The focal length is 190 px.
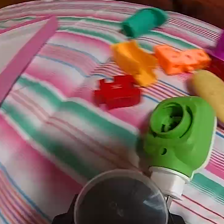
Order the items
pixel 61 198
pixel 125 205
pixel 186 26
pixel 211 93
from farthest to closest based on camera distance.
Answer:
pixel 186 26, pixel 211 93, pixel 61 198, pixel 125 205

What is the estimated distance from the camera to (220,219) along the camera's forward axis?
0.366ft

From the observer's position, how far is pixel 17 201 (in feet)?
0.445

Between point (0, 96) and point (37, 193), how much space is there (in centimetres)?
14.3

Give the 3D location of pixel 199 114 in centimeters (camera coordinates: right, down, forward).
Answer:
(5.7, -0.1, 11.3)

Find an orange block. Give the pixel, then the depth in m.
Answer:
[181, 58], 0.201 m

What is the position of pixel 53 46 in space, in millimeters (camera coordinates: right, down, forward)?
(-94, -110, 286)

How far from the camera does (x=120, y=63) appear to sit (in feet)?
0.718

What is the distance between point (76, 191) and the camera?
138 millimetres

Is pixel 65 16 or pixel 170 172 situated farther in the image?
pixel 65 16

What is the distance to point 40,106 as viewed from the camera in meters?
0.207

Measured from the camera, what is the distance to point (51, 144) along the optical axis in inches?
6.63

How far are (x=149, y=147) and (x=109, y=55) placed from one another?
17.5cm

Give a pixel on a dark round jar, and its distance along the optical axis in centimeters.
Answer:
(120, 217), 6.8 centimeters

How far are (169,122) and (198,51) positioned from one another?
13.3cm

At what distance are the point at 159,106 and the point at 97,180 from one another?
0.245 ft

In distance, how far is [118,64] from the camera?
223 millimetres

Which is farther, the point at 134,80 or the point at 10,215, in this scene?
the point at 134,80

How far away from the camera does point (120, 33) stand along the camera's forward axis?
0.290 metres

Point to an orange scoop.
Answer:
[134, 61]
